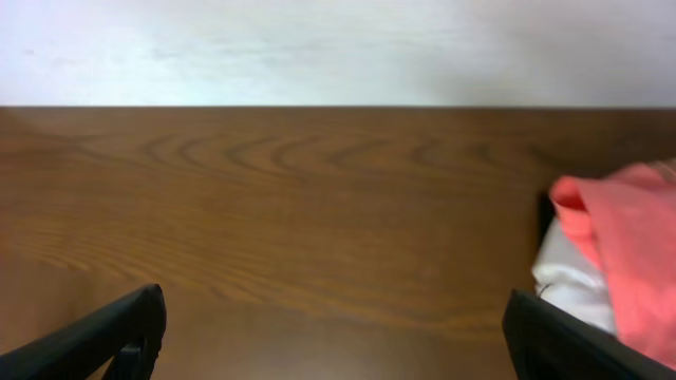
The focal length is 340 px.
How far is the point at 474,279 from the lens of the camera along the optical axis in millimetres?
455

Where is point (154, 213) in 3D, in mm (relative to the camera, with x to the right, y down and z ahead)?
(-330, 46, 624)

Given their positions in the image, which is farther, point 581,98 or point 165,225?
point 165,225

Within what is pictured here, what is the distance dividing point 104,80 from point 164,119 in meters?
0.13

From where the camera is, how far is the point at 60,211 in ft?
2.23

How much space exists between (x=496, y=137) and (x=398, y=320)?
310 mm

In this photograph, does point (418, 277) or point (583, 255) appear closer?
point (583, 255)

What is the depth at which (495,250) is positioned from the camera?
0.46 metres

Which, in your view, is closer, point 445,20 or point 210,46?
point 445,20

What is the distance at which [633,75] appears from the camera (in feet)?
1.45

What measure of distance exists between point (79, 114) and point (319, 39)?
64.6 centimetres

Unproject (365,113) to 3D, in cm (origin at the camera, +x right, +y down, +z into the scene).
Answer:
(5.4, -13.1, 59.9)

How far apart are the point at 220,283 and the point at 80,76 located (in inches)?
20.19

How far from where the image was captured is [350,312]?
0.48 meters

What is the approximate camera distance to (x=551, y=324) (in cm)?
7.6

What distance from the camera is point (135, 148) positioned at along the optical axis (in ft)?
2.30

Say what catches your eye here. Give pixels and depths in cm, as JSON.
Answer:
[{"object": "pink shirt", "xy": [623, 243], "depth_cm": 29.3}]

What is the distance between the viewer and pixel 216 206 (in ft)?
1.97
